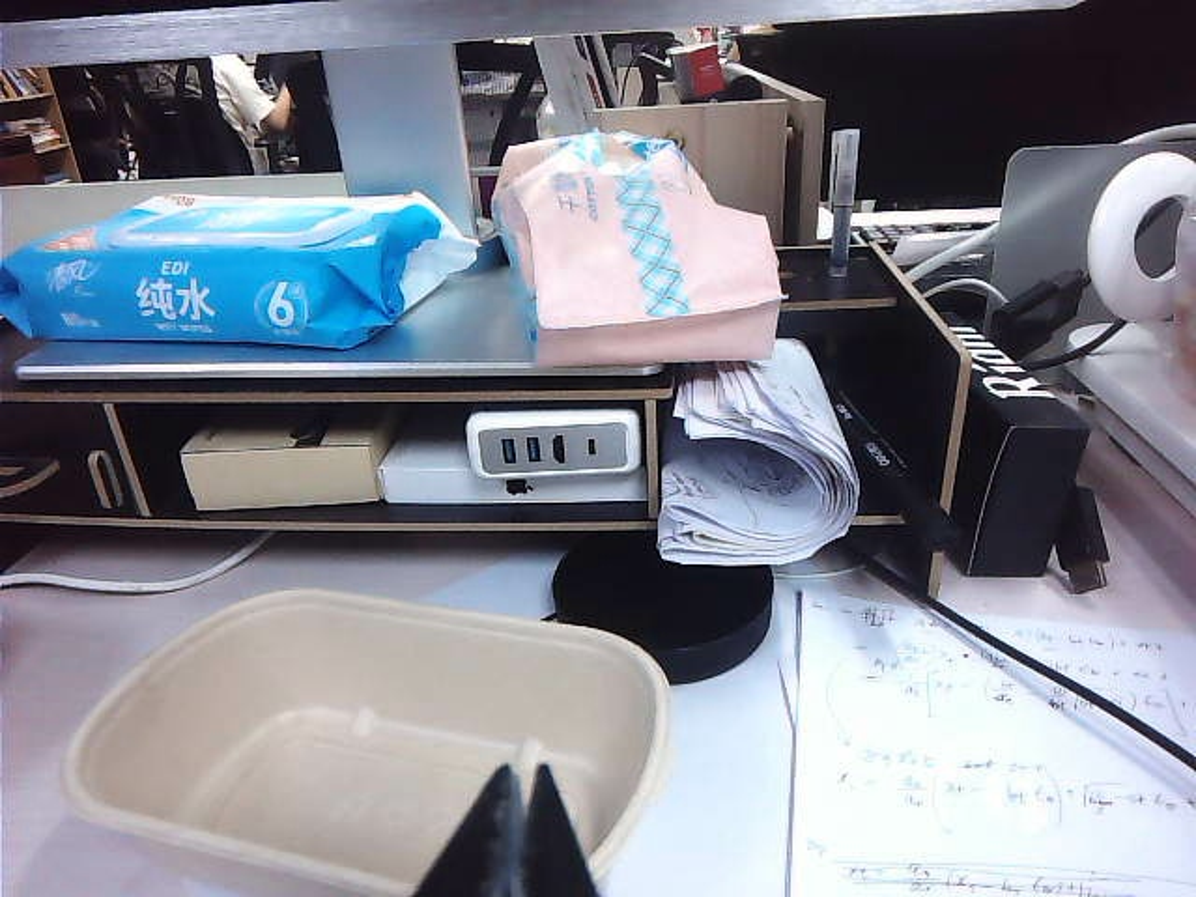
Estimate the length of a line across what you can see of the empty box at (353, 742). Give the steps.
Real span ≈ 18.6 cm
Edges: (98, 706), (659, 787)
Span in the image = √((659 - 98)² + (787 - 706)²) = 567 px
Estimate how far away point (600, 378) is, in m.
0.37
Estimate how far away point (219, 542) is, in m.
0.47
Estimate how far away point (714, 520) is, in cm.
35.6
